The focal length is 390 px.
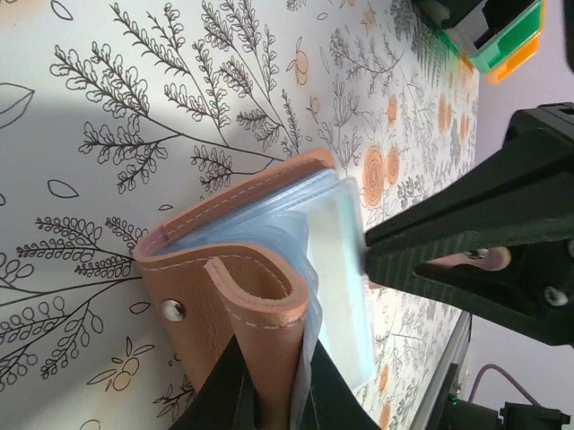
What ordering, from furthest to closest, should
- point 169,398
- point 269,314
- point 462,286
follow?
1. point 462,286
2. point 169,398
3. point 269,314

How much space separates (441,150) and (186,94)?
379 mm

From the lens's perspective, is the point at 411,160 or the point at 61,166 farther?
the point at 411,160

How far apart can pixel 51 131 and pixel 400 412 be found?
379 mm

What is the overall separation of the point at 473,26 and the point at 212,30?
271 mm

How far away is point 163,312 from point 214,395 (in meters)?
0.04

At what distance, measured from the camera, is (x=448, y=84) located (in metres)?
0.43

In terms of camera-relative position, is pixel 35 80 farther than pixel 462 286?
No

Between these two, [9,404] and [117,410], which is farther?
[117,410]

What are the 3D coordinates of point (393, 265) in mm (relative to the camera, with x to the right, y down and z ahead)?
(37, 18, 136)

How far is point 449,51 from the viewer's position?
424 millimetres

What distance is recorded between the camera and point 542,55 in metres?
0.66

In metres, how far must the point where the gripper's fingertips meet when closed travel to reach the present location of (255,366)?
0.02

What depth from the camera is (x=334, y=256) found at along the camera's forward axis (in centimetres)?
13.1

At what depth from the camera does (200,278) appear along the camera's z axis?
0.306 feet

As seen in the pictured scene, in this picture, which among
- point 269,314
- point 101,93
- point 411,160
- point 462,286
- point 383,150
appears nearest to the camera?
point 269,314

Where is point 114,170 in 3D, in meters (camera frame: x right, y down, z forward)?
(-0.042, -0.011, 0.091)

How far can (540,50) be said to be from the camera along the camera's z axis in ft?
2.18

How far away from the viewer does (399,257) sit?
134 millimetres

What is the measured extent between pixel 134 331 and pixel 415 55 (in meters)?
0.30

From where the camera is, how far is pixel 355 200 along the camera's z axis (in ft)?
0.43

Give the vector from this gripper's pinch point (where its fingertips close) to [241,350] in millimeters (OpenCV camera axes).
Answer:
(-6, -8, -22)

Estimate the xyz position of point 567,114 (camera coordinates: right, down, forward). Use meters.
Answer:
(0.111, -0.040, 0.158)

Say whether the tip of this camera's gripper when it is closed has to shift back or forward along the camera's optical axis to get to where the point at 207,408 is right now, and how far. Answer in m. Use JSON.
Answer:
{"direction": "back", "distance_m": 0.037}

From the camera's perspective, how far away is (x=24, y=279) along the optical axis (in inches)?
2.97

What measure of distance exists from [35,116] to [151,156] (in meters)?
0.03

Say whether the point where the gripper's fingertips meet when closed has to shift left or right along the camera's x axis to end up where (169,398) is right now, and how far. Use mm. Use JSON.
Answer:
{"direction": "left", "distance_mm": 32}
